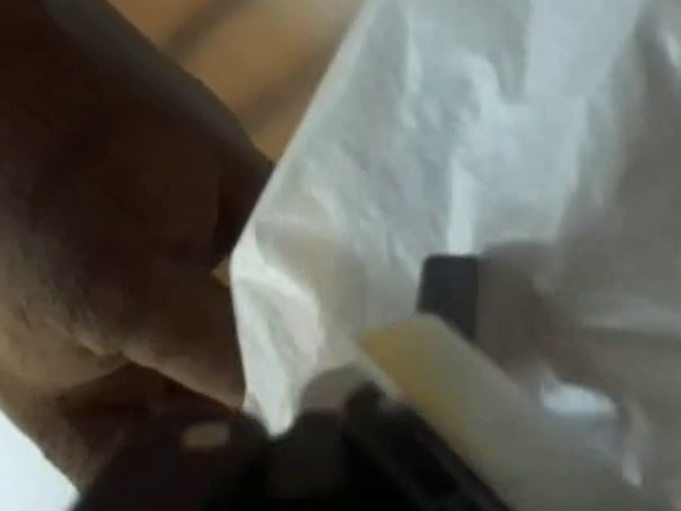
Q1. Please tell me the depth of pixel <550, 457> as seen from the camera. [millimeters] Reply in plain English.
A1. 102 mm, roughly.

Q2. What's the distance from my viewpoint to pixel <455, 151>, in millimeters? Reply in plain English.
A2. It's about 163 mm away.

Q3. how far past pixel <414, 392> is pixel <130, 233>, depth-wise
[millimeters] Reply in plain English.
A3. Roughly 163 mm.

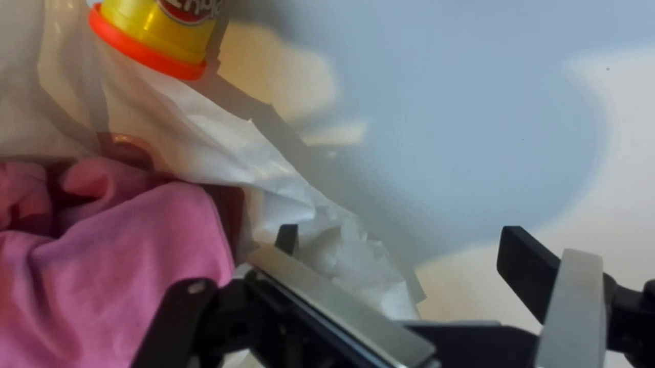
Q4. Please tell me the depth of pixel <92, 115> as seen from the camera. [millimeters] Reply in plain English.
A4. 193 mm, roughly.

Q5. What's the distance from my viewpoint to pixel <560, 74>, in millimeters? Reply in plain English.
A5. It's about 181 mm away.

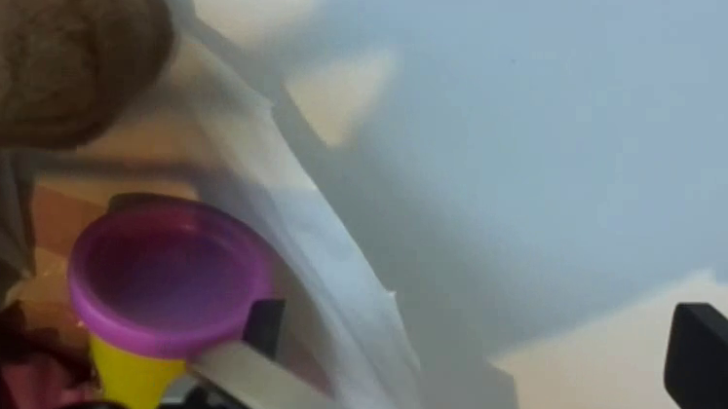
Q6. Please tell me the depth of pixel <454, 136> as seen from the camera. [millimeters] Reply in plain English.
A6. 188 mm, roughly.

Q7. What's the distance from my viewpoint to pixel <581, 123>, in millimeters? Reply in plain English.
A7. It's about 184 mm away.

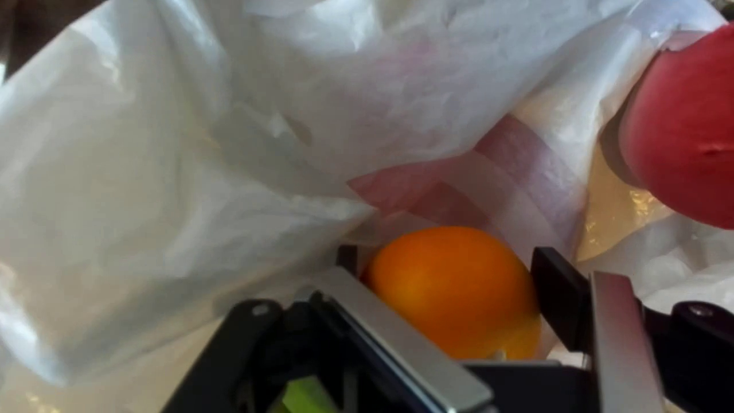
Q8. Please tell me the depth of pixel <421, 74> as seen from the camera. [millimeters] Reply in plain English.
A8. 156 mm, roughly.

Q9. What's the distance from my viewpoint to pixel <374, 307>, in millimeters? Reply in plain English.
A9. It's about 106 mm away.

